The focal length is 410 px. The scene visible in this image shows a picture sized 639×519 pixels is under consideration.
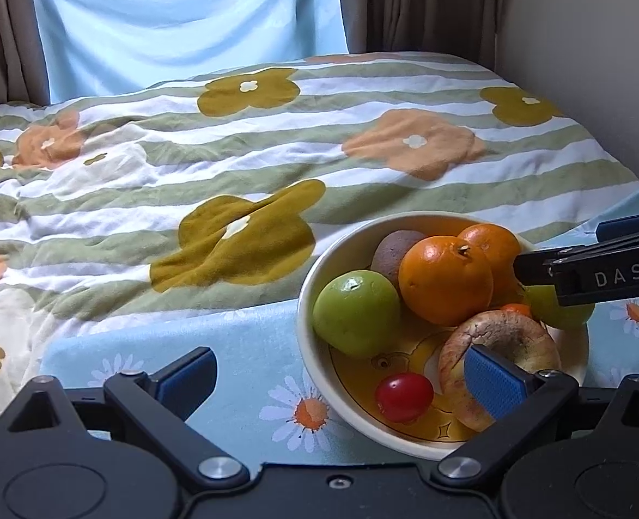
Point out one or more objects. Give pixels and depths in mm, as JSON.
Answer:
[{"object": "blemished apple", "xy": [501, 339], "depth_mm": 195}, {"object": "daisy-print worktop", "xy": [258, 334], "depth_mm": 285}, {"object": "cherry tomato", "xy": [405, 396], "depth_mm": 217}]

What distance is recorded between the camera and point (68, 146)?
0.86 metres

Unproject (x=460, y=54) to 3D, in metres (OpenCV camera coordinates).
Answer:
(0.502, -0.747, 1.277)

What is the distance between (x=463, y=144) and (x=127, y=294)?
66.9 cm

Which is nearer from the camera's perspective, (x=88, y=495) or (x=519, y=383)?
(x=88, y=495)

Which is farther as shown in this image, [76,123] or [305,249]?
[76,123]

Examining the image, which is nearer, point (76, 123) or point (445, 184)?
point (445, 184)

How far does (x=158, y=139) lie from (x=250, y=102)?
0.779ft

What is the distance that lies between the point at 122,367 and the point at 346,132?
677 millimetres

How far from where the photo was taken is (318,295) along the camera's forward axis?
271mm

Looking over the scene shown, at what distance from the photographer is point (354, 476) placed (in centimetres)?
6.1

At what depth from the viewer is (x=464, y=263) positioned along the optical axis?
0.733 ft

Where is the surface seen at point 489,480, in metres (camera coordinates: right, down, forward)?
(0.029, 0.039, 0.059)

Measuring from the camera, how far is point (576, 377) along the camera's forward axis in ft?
0.67

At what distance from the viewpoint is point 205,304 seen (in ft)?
1.69

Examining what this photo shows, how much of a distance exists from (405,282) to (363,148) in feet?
1.90

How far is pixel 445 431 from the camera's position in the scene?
21.9 cm

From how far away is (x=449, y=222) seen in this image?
309 mm
